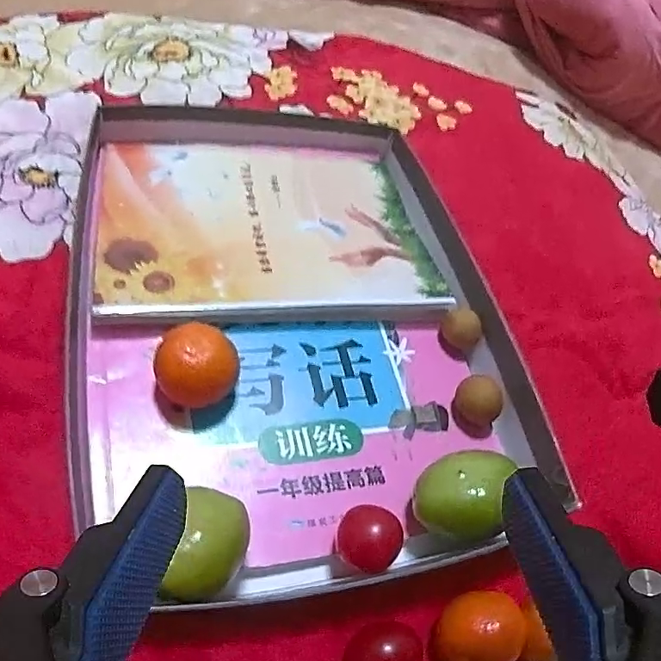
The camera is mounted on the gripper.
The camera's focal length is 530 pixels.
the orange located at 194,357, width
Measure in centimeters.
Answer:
3.8 centimeters
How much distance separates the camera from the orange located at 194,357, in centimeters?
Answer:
22.3 centimeters
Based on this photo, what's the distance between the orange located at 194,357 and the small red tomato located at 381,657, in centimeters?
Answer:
14.9 centimeters
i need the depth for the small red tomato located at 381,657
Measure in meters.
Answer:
0.187 meters
